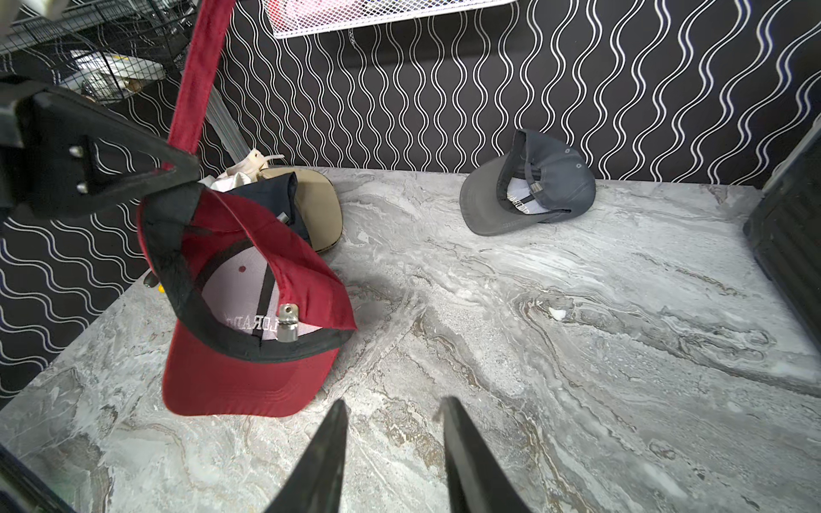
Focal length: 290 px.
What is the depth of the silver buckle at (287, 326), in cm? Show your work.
Physical size: about 3.9 cm
Opposite edges: (286, 342), (289, 303)
Apparent size = sqrt((289 - 286)^2 + (342 - 303)^2) = 39 px
Distance from the camera = focal length * physical size / apparent size = 290 * 3.9 / 39 = 29.0 cm
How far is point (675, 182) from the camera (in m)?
0.543
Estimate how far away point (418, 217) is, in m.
0.591
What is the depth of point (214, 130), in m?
0.823
